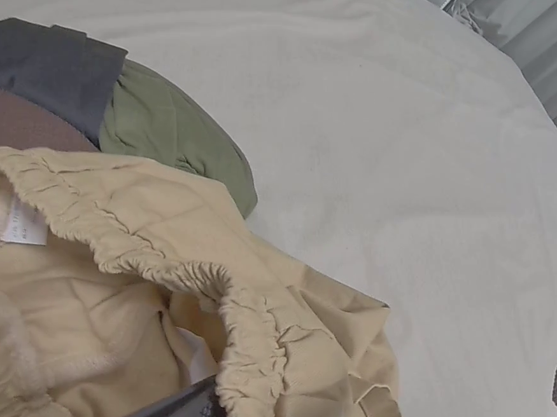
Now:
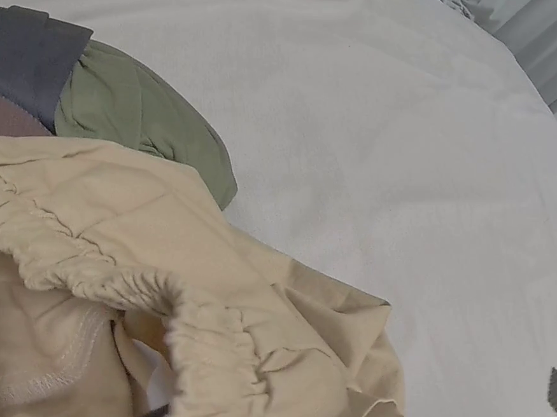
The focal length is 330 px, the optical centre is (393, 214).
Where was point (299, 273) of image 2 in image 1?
[311, 277]
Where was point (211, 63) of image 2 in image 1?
[234, 83]
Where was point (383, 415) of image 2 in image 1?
[378, 399]
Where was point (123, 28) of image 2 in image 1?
[152, 48]
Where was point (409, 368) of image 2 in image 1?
[405, 366]
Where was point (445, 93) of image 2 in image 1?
[449, 111]
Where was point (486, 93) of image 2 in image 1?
[490, 109]
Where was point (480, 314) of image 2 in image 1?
[472, 321]
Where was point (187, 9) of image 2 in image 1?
[211, 29]
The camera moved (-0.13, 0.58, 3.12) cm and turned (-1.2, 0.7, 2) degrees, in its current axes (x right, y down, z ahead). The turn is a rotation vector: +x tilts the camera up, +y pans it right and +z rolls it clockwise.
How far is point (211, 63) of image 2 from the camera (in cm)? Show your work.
Match in image 1: (234, 83)
Lens distortion: too large to triangulate
Estimated depth ~ 26.6 cm
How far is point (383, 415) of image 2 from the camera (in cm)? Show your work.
Match in image 1: (378, 399)
Lens distortion: too large to triangulate
Estimated depth ~ 13.7 cm
